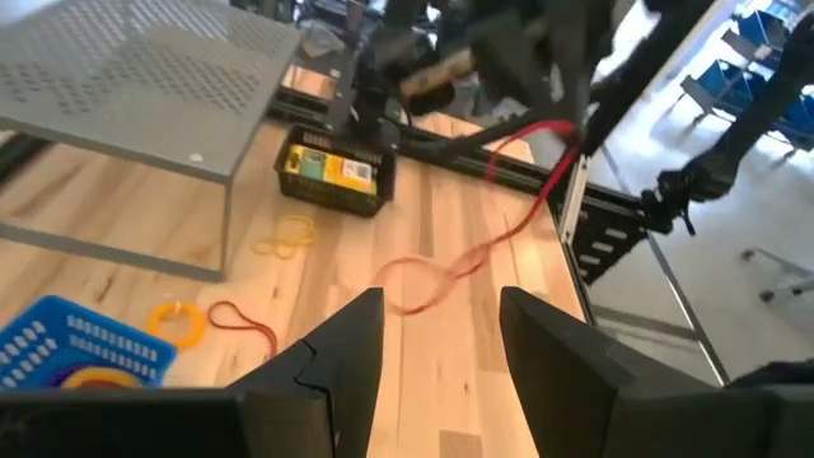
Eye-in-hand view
[INFO] shallower of the black basket at 303,188 and the blue basket at 60,337: The blue basket
[INFO] width (the black basket at 303,188): 157 mm
